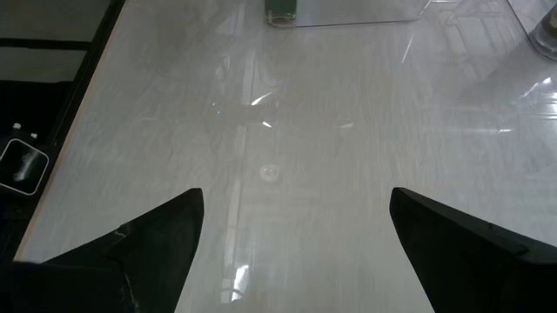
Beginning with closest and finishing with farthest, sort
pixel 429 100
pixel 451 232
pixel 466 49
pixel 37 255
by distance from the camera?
pixel 451 232 < pixel 37 255 < pixel 429 100 < pixel 466 49

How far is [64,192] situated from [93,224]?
0.162 feet

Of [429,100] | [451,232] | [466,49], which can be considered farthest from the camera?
[466,49]

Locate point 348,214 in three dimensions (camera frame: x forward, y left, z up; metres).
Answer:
(0.268, -0.069, -0.054)

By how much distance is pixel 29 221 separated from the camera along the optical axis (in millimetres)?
263

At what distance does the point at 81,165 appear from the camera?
0.951ft

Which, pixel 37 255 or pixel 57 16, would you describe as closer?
pixel 37 255

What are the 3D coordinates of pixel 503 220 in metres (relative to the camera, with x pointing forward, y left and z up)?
(0.265, -0.216, -0.060)

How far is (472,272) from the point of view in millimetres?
70

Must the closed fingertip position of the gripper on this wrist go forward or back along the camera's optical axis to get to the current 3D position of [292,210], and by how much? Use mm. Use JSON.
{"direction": "forward", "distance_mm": 160}

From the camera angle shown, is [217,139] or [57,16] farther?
[57,16]

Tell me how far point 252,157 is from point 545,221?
287 millimetres

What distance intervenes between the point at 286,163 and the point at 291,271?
0.343ft

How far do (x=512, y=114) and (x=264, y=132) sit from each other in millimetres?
286

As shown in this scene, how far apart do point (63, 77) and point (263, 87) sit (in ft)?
0.80

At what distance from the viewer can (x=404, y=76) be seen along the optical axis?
1.143ft

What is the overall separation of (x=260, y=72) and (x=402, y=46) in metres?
0.19

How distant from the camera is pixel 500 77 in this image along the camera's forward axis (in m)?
0.35

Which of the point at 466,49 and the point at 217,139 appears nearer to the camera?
the point at 217,139

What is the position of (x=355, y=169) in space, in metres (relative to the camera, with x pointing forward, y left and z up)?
(0.289, -0.082, -0.013)

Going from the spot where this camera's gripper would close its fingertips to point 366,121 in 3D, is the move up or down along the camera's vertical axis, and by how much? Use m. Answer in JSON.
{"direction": "up", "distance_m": 0.058}

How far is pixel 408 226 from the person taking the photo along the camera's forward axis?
96mm

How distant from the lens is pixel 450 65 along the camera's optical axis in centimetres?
35.7

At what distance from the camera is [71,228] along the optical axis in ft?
0.85

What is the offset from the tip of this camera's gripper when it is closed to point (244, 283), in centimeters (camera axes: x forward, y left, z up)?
(13.1, 3.7, -9.0)

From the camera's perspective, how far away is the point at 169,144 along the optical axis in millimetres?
302

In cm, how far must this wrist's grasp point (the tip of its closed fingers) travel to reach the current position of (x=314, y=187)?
17.3
